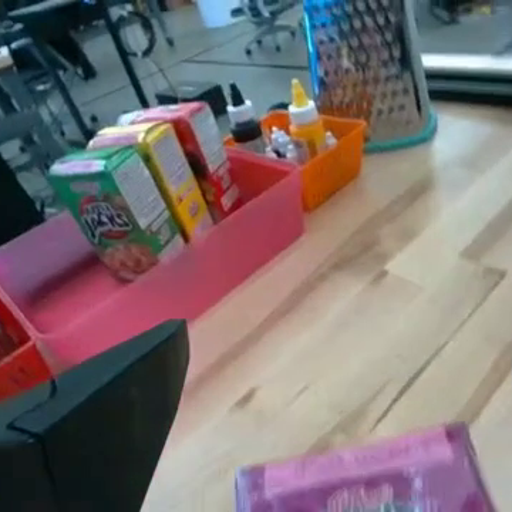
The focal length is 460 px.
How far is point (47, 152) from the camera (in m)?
2.85
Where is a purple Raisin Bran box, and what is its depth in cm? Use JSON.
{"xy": [411, 474], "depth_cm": 12.6}
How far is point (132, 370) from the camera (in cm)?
8.1
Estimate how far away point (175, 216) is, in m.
0.44
